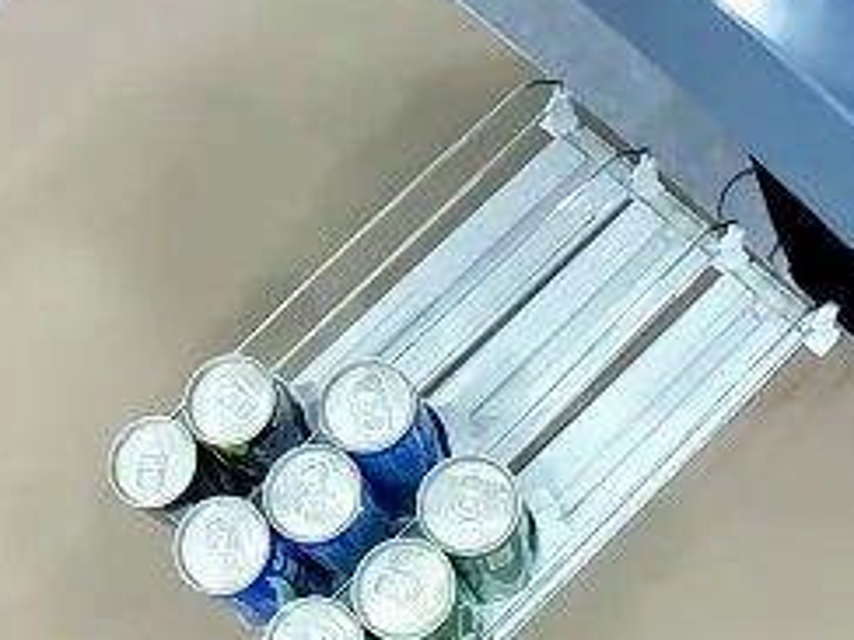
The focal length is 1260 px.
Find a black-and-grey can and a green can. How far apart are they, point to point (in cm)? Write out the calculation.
Black-and-grey can: at (474, 512), depth ≈ 61.3 cm
Green can: at (411, 599), depth ≈ 60.1 cm
Offset in the image plane ≈ 5.1 cm
Depth offset = 61.3 - 60.1 = 1.2 cm
Distance = √(offset in the image plane² + depth offset²) = √(5.1² + 1.2²) = 5.2 cm
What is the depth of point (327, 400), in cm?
64.9
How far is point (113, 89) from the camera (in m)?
0.920
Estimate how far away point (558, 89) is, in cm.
84.3
